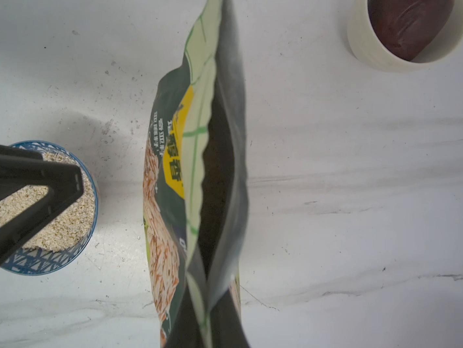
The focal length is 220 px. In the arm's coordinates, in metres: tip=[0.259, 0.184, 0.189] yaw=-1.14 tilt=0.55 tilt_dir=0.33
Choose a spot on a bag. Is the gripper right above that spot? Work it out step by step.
Bag: pixel (209, 322)
Going straight down, the gripper lands at: (199, 210)
Gap right in the picture ≈ -0.002 m
Gap up in the picture ≈ 0.003 m
Picture right, in the arm's axes = (cos(yaw), sin(yaw)) = (cos(-1.14), sin(-1.14)) = (0.418, -0.909)
Picture up, in the arm's axes = (-sin(yaw), cos(yaw)) = (0.909, 0.418)
Move = gap right × picture right + gap up × picture up = -0.002 × (0.418, -0.909) + 0.003 × (0.909, 0.418) = (0.002, 0.003) m
Goal = tip + move = (0.259, 0.184) + (0.002, 0.003) = (0.261, 0.187) m
Distance to move = √(0.002² + 0.003²) = 0.004 m
Lined up (within 0.02 m)? 0.004 < 0.02, so yes
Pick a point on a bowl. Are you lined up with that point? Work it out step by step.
Bowl: pixel (37, 261)
Going straight down, the gripper lands at: (199, 210)
Gap right in the picture ≈ -0.159 m
Gap up in the picture ≈ -0.040 m
Picture right, in the arm's axes = (cos(yaw), sin(yaw)) = (cos(-1.14), sin(-1.14)) = (0.418, -0.909)
Picture up, in the arm's axes = (-sin(yaw), cos(yaw)) = (0.909, 0.418)
Move = gap right × picture right + gap up × picture up = -0.159 × (0.418, -0.909) + (-0.040) × (0.909, 0.418) = (-0.103, 0.128) m
Goal = tip + move = (0.259, 0.184) + (-0.103, 0.128) = (0.156, 0.312) m
Distance to move = √((-0.103)² + 0.128²) = 0.164 m
Lined up (within 0.02 m)? 0.164 ≥ 0.02, so no
